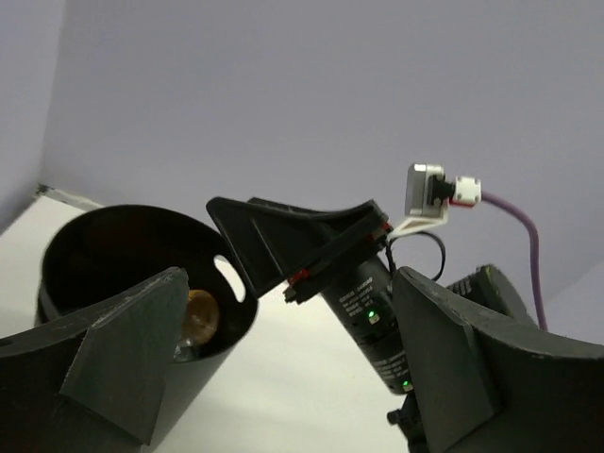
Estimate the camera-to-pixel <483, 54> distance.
It's about 591 millimetres away.
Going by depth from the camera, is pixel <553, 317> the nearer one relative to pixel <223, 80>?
no
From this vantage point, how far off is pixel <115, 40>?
Around 560 millimetres.
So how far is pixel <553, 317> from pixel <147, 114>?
roughly 1044 millimetres
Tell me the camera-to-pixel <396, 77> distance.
About 610 millimetres.
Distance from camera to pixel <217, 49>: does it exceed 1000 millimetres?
no
